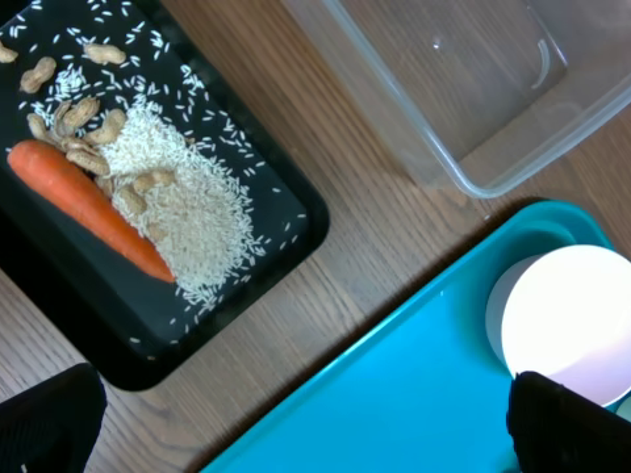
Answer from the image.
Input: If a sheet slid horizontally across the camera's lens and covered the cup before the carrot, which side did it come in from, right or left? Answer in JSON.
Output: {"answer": "right"}
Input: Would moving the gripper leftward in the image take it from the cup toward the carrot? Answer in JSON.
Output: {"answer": "yes"}
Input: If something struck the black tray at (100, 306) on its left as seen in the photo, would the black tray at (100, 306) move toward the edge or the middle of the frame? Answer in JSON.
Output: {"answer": "the middle"}
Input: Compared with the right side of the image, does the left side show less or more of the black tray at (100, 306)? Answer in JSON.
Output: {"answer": "more"}
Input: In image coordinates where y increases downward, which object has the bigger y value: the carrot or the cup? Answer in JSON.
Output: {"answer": "the cup"}
